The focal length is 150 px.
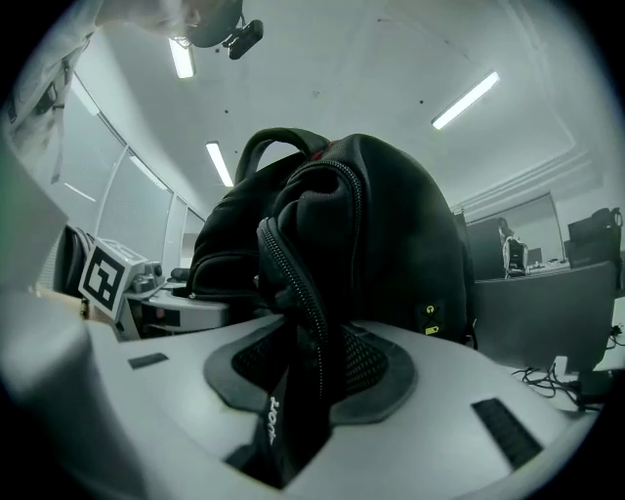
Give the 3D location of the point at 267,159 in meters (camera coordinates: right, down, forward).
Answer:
(-1.004, -1.916, 2.927)

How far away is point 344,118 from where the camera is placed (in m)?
1.937

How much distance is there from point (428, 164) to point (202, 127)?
4.656 meters

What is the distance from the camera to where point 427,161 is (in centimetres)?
248.2

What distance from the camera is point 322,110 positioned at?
181.9 centimetres

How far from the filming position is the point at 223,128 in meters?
2.025

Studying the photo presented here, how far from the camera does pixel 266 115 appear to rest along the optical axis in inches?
74.29

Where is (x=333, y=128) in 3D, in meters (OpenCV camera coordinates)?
(0.366, -2.038, 2.146)

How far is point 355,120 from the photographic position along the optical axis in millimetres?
1955

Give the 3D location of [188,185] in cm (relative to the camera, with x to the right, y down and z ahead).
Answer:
(-245.0, -121.0, 230.1)

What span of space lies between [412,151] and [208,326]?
371.9cm

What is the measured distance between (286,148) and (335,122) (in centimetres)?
110.1

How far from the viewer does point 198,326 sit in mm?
115

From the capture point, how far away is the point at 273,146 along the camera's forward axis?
8.455 ft

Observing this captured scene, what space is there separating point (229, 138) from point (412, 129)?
3.414 metres

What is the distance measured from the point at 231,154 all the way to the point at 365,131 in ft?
9.087

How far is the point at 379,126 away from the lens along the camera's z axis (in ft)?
6.551
